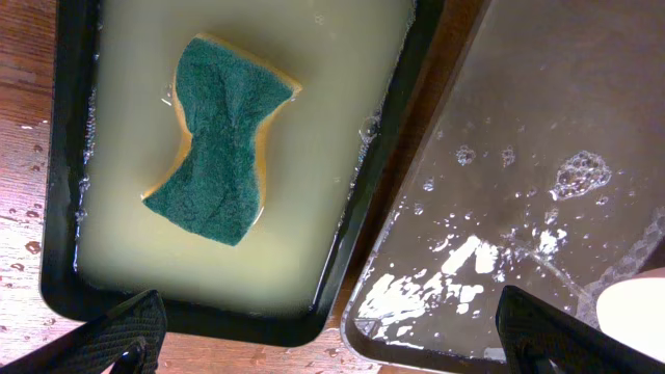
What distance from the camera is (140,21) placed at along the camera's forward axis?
0.668ft

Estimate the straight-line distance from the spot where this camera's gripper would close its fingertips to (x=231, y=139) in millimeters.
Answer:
151

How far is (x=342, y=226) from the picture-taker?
264 millimetres

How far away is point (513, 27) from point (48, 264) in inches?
14.00

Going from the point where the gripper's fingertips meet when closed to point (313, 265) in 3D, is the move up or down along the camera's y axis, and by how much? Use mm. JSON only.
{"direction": "down", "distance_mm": 29}

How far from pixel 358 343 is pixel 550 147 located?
0.786 feet

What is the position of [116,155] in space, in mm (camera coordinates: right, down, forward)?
(-147, -22, 226)

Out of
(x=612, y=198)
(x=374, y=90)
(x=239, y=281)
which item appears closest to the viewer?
(x=374, y=90)

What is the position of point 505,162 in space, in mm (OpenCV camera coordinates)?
(141, -21, 276)

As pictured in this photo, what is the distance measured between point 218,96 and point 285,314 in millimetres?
183

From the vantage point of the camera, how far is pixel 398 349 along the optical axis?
325mm

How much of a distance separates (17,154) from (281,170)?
175 mm

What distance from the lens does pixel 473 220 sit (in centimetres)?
29.0

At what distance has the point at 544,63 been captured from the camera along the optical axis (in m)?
0.254

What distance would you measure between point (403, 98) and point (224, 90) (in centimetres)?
11.4

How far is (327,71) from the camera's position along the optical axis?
22.8 centimetres

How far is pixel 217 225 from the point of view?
9.04 inches

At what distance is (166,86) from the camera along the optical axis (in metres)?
0.218

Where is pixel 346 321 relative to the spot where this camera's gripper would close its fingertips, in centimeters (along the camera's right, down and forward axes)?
(1.2, 8.7, 21.0)

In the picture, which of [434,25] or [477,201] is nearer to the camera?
[434,25]

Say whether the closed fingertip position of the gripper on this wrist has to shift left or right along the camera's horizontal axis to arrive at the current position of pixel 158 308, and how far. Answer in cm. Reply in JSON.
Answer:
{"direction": "left", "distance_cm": 4.8}

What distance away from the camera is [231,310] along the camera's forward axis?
27.6 cm

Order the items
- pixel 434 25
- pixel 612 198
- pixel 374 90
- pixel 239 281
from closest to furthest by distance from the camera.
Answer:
1. pixel 434 25
2. pixel 374 90
3. pixel 239 281
4. pixel 612 198

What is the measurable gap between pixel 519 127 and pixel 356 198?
0.470ft

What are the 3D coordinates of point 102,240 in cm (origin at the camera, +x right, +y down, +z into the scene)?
(-16.8, 3.8, 24.2)

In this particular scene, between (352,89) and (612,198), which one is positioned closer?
(352,89)

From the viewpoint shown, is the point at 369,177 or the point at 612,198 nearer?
the point at 369,177
